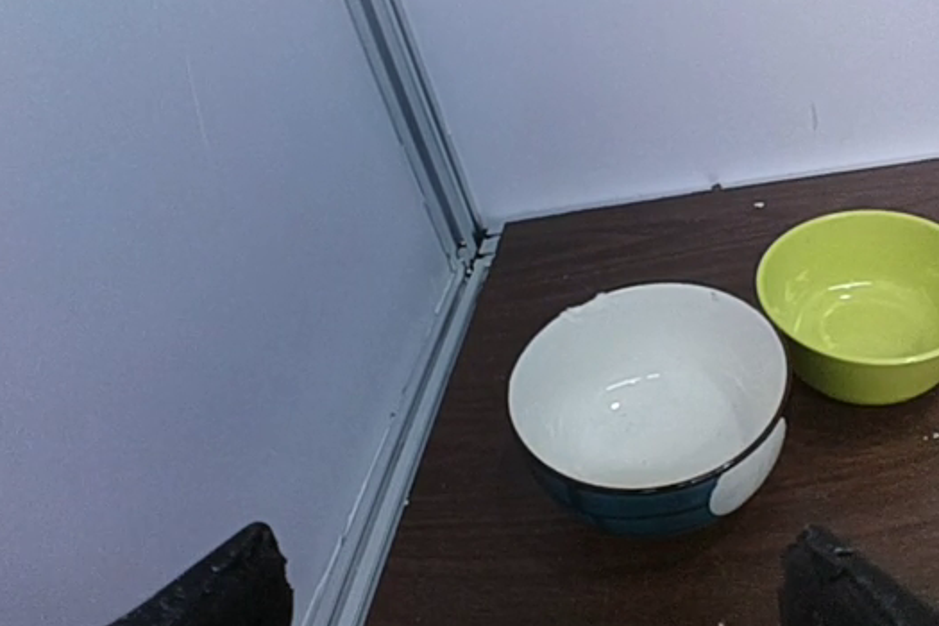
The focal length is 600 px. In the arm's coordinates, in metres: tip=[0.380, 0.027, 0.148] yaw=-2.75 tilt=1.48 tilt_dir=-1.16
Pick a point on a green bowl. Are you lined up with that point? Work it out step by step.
Green bowl: pixel (877, 296)
Going straight down, the gripper lands: below the image
Offset right in the image ≈ 0.158 m
Offset up in the image ≈ 0.181 m
Image right, in the arm's axes = (cos(yaw), sin(yaw)) = (cos(-2.75), sin(-2.75)) = (-0.924, -0.382)
Image up, in the arm's axes = (-sin(yaw), cos(yaw)) = (0.382, -0.924)
Move = offset right × image right + offset up × image up = 0.158 × (-0.924, -0.382) + 0.181 × (0.382, -0.924) = (-0.077, -0.228) m
Target = tip + move = (0.380, 0.027) + (-0.077, -0.228) = (0.303, -0.201) m
Distance to move = √((-0.077)² + (-0.228)²) = 0.241 m
Lined up (within 0.02 m)? 0.241 ≥ 0.02, so no
